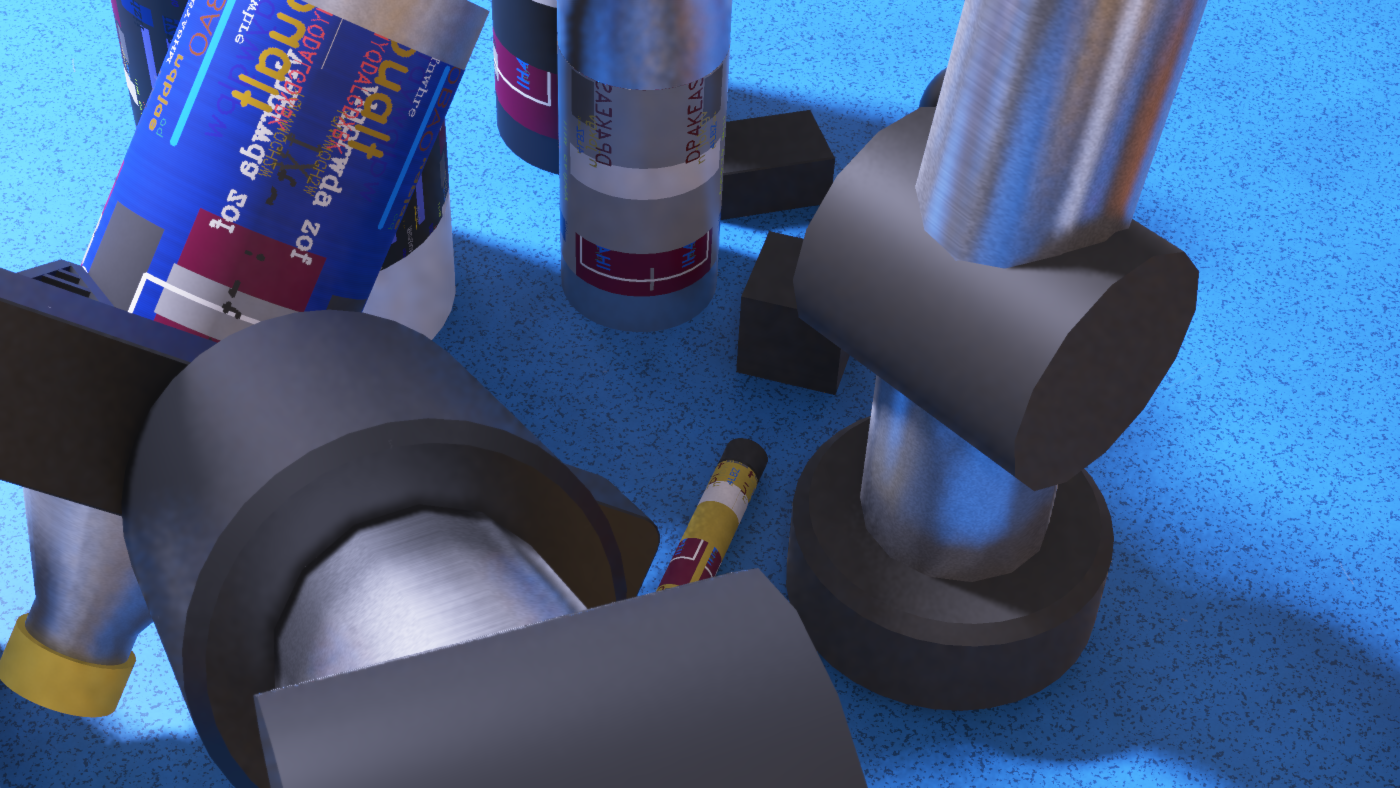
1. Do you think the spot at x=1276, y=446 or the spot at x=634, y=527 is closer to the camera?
the spot at x=634, y=527
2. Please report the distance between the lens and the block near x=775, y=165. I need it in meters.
0.673 meters
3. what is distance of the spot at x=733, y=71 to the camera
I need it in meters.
0.742 meters
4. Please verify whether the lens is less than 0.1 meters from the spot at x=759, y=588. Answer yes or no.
no
